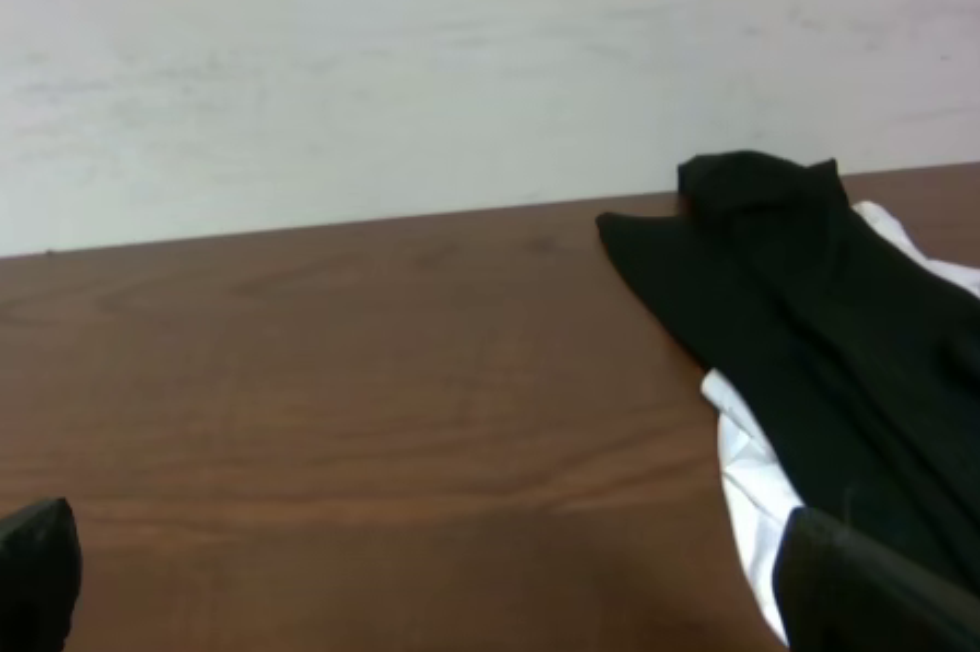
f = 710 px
Along the approach direction, how far must the gripper still advance to reach the black garment near (950, 443)? Reply in plain English. Answer: Projected onto the approach axis, the distance from the fingertips to the black garment near (950, 443) comes to 17.2 centimeters.
